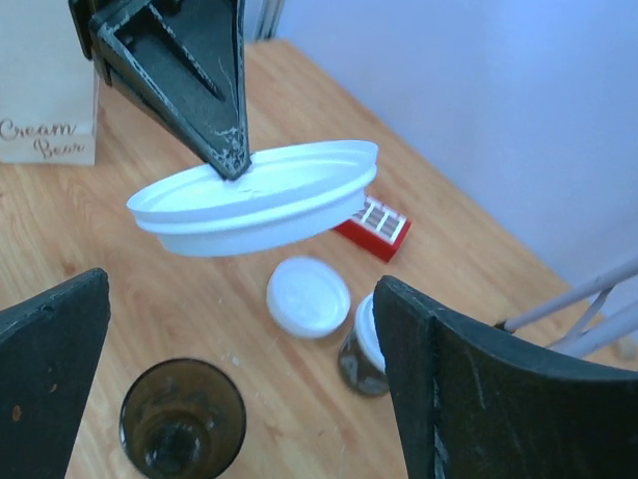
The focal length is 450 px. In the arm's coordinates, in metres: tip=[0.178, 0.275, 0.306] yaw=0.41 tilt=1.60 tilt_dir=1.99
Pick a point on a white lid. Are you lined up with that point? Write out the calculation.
White lid: at (307, 291)
Spot straight below the gripper: (240, 280)
Gap right in the picture ≈ 0.123 m
Gap up in the picture ≈ 0.187 m (as if seen from straight overhead; perspective puts the point's pixel below the landing spot)
Picture right, in the arm's axes = (cos(yaw), sin(yaw)) = (cos(0.41), sin(0.41)) = (0.917, 0.399)
Picture up, in the arm's axes = (-sin(yaw), cos(yaw)) = (-0.399, 0.917)
Move = gap right · picture right + gap up · picture up = 0.123 · (0.917, 0.399) + 0.187 · (-0.399, 0.917) = (0.038, 0.221) m
Target = tip + move = (0.178, 0.275) + (0.038, 0.221) = (0.216, 0.496) m
Length of the move = √(0.038² + 0.221²) = 0.224 m
Lined up (within 0.02 m)? 0.224 ≥ 0.02, so no
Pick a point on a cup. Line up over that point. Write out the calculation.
Cup: at (184, 417)
Spot straight below the gripper: (240, 280)
Gap right in the picture ≈ 0.005 m (as if seen from straight overhead; perspective puts the point's pixel left of the landing spot)
Gap up in the picture ≈ 0.048 m (as if seen from straight overhead; perspective puts the point's pixel below the landing spot)
Picture right, in the arm's axes = (cos(yaw), sin(yaw)) = (cos(0.41), sin(0.41)) = (0.917, 0.399)
Picture up, in the arm's axes = (-sin(yaw), cos(yaw)) = (-0.399, 0.917)
Move = gap right · picture right + gap up · picture up = 0.005 · (0.917, 0.399) + 0.048 · (-0.399, 0.917) = (-0.015, 0.046) m
Target = tip + move = (0.178, 0.275) + (-0.015, 0.046) = (0.163, 0.321) m
Length of the move = √((-0.015)² + 0.046²) = 0.048 m
Lined up before the move (within 0.02 m)? 0.048 ≥ 0.02, so no
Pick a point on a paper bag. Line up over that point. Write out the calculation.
Paper bag: at (34, 68)
Spot straight below the gripper: (240, 280)
Gap right in the picture ≈ -0.195 m
Gap up in the picture ≈ 0.338 m
Picture right, in the arm's axes = (cos(yaw), sin(yaw)) = (cos(0.41), sin(0.41)) = (0.917, 0.399)
Picture up, in the arm's axes = (-sin(yaw), cos(yaw)) = (-0.399, 0.917)
Move = gap right · picture right + gap up · picture up = -0.195 · (0.917, 0.399) + 0.338 · (-0.399, 0.917) = (-0.314, 0.232) m
Target = tip + move = (0.178, 0.275) + (-0.314, 0.232) = (-0.136, 0.507) m
Length of the move = √((-0.314)² + 0.232²) = 0.390 m
Lined up before the move (within 0.02 m)? 0.390 ≥ 0.02, so no
